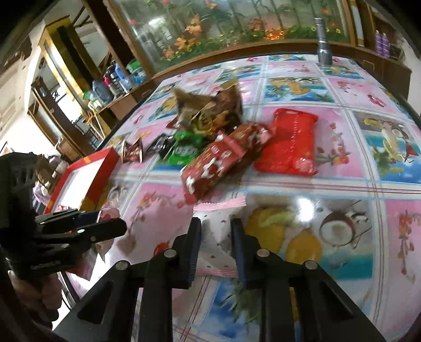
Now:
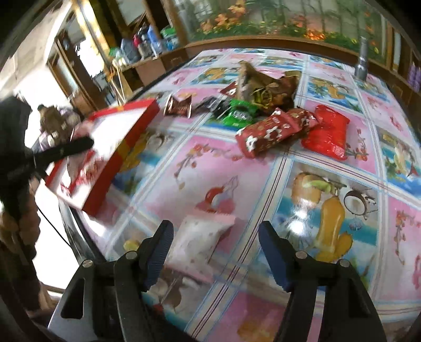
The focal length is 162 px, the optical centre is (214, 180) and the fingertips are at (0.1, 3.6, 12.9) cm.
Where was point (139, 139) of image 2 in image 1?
[103, 193]
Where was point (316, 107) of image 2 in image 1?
[274, 113]
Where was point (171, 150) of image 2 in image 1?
[126, 203]
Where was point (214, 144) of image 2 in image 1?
[161, 190]
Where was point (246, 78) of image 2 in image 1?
[178, 106]
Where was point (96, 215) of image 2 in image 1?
[78, 274]
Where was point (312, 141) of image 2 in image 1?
[268, 161]
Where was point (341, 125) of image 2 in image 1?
[306, 126]
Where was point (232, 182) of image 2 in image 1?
[177, 235]
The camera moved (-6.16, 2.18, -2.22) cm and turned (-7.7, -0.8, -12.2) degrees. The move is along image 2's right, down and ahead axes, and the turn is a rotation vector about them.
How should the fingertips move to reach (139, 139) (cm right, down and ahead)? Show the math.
In image 1: (103, 193)
Lens distortion: too large to triangulate
Depth ~ 26.9 cm
Right of the camera ~ -13.8 cm
Down from the camera ~ -7.6 cm
Offset = (right, down, depth) - fingertips = (-13.8, -7.6, 26.9) - (0.1, 3.6, 12.9) = (-13.9, -11.2, 14.0) cm
Would the fingertips close on that exact spot? no
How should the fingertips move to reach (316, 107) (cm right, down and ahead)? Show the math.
In image 1: (274, 113)
Lens distortion: too large to triangulate
Depth ~ 20.5 cm
Right of the camera ~ 16.5 cm
Down from the camera ~ -11.9 cm
Offset = (right, down, depth) - fingertips = (16.5, -11.9, 20.5) - (0.1, 3.6, 12.9) = (16.4, -15.5, 7.6) cm
Would the fingertips close on that exact spot? no
